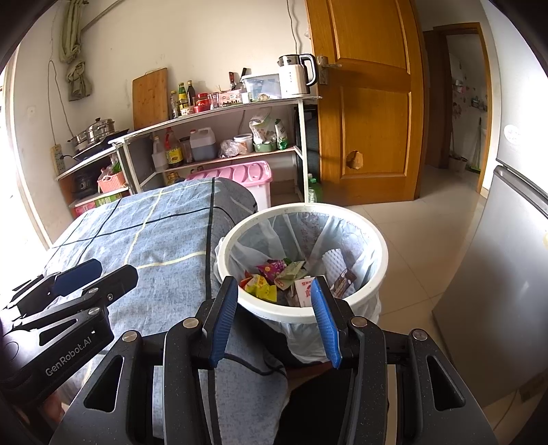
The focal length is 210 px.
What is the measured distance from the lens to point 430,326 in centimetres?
59.7

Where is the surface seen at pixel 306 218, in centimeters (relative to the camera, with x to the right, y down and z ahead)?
(6.4, -2.2, 40.0)

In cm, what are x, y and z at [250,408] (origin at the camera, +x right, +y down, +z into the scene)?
(-2.3, 19.4, 16.7)

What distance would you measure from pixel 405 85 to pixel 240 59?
110.4cm

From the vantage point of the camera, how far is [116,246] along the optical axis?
341 mm

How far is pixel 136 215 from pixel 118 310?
0.314 meters

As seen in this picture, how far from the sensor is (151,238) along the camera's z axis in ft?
1.139

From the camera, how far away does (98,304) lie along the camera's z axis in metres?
0.085

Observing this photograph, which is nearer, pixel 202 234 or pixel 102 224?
pixel 202 234

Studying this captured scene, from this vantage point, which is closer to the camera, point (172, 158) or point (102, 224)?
point (102, 224)

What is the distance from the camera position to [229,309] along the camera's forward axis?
98 mm

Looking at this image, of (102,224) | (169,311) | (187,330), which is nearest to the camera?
(187,330)

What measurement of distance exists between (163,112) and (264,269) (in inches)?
55.22

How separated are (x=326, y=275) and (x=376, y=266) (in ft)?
0.324

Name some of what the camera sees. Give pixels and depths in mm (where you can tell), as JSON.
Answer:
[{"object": "blue checked cloth", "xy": [164, 240], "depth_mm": 337}, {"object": "white trash bin", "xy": [377, 246], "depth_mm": 280}, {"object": "grey fridge", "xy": [497, 257]}, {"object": "white foam sheet", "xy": [332, 264], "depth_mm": 341}]

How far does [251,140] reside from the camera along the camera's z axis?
1291 millimetres

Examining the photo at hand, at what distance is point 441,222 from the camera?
3.689ft

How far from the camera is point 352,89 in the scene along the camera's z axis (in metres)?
0.954
